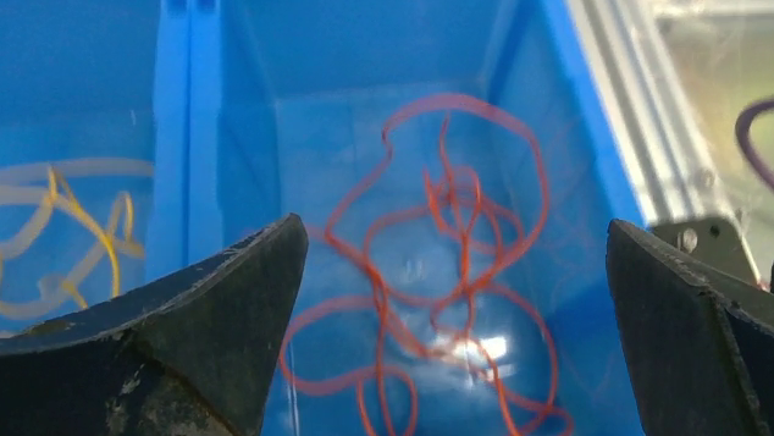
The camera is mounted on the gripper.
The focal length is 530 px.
Q1. How far in the gripper's pointing direction does the blue bin at (59, 16) lie beyond the fingertips (meters)? Format: JSON
A1. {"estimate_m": 0.111}

Q2. what's the side-to-side gap from the fingers to the blue bin at (59, 16)
I need it in meters. Format: JSON Count left as positive.
A2. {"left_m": 0.171}

